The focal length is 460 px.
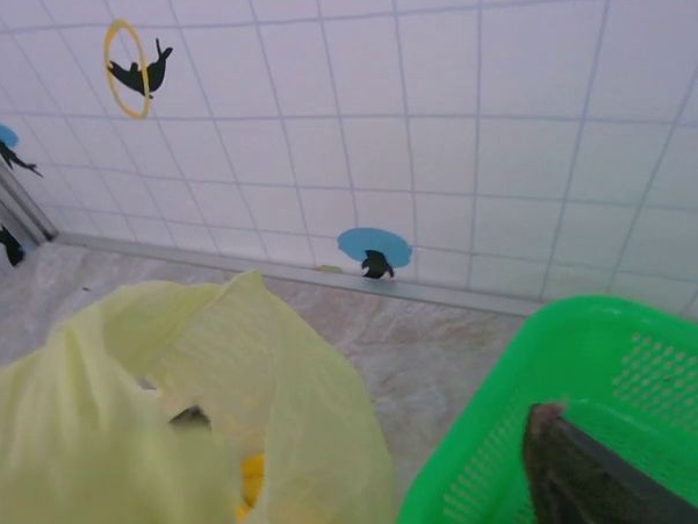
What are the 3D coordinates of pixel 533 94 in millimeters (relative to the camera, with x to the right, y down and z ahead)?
(142, -129, 347)

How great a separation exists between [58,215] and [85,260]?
12.3 cm

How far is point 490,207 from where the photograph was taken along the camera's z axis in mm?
432

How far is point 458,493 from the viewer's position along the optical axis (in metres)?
0.28

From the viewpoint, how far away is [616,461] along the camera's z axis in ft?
0.22

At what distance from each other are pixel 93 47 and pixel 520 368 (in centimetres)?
49.9

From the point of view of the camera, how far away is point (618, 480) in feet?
0.20

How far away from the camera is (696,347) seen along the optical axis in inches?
11.81

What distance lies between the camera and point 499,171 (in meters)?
0.40

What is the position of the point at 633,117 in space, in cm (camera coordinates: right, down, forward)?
(21.2, -10.7, 33.2)

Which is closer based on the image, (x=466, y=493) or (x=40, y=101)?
(x=466, y=493)

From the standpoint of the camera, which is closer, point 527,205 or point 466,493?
point 466,493

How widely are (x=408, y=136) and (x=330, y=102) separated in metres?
0.08

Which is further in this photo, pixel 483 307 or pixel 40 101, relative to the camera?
pixel 40 101

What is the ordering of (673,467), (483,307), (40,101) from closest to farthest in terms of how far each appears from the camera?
(673,467) → (483,307) → (40,101)

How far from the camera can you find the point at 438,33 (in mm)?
340

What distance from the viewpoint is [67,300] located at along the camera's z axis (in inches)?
23.39

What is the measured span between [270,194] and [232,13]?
19.2 centimetres

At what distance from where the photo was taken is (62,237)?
0.72 metres

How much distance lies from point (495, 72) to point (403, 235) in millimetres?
197

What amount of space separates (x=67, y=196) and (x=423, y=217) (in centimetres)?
52.9

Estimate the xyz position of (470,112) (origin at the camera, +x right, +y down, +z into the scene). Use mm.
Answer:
(101, -124, 374)

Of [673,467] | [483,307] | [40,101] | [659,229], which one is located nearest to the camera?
[673,467]
